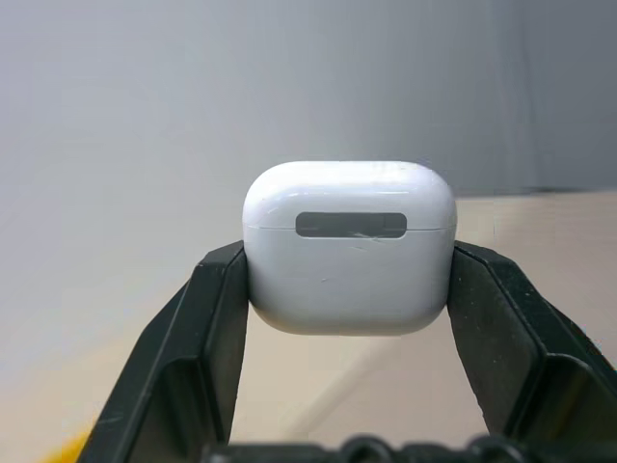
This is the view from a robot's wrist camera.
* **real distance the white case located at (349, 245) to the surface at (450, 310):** 3 cm.
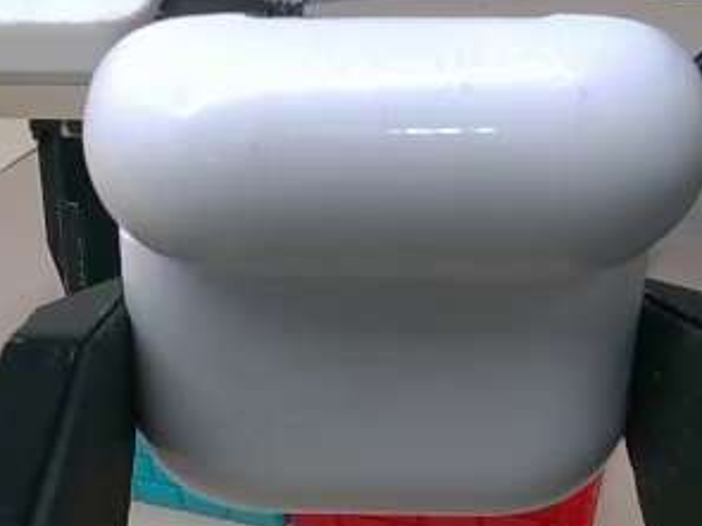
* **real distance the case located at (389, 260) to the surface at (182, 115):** 2 cm.
